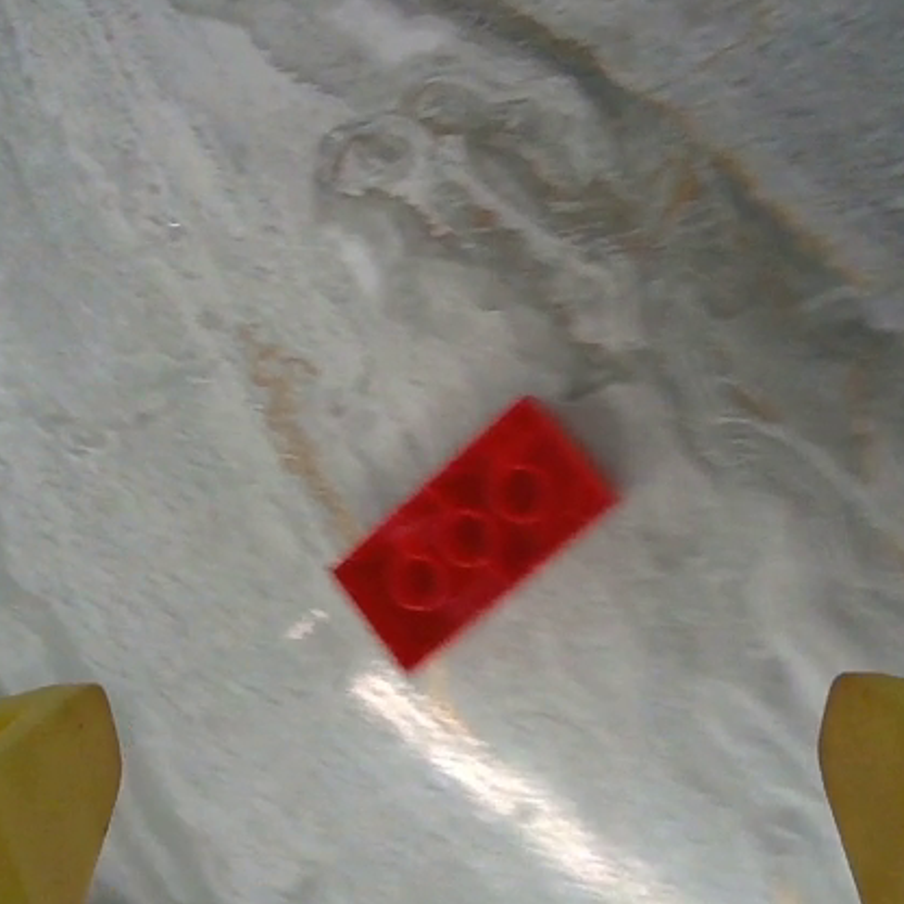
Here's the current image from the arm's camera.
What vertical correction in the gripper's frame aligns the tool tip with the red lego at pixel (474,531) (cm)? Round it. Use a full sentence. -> The TCP, moving up or down in the tool frame to center on the red lego at pixel (474,531), needs to go 4 cm down.
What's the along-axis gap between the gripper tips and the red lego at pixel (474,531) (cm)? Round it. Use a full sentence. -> The forward offset of the red lego at pixel (474,531) from the gripper's fingertips along the gripper's axis is 9 cm.
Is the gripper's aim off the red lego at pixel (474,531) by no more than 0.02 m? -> nope
